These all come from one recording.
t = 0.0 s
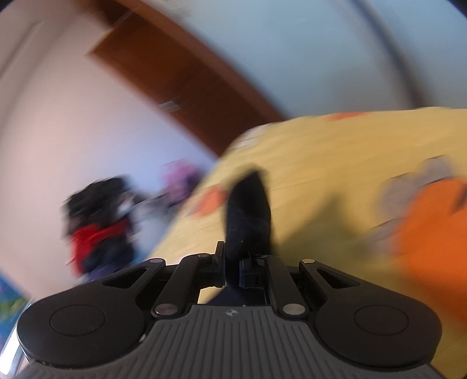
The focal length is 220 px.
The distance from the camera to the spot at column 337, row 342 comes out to 4.0 cm.
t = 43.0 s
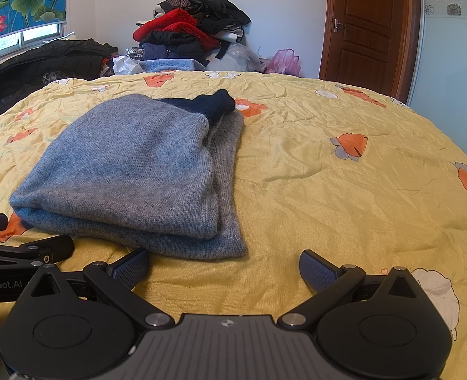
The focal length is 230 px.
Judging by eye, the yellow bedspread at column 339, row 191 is 22.7 cm from the camera.
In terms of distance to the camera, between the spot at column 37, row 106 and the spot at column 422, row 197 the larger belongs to the spot at column 37, row 106.
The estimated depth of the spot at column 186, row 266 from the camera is 15.1 cm.
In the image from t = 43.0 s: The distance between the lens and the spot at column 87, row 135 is 20.9 cm.
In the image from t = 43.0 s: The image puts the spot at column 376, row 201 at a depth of 21.4 cm.
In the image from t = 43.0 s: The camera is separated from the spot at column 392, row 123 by 43.9 cm.
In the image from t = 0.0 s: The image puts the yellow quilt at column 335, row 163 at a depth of 21.6 cm.
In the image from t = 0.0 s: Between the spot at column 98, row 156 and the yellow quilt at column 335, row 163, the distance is 230.3 cm.
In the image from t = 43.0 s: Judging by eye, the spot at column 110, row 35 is 206.0 cm from the camera.
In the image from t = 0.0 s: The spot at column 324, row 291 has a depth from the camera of 6.3 cm.
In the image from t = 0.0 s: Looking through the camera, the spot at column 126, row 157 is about 201.5 cm away.
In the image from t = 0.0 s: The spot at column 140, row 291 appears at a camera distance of 6.3 cm.
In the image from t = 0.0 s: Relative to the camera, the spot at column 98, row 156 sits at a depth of 192.7 cm.
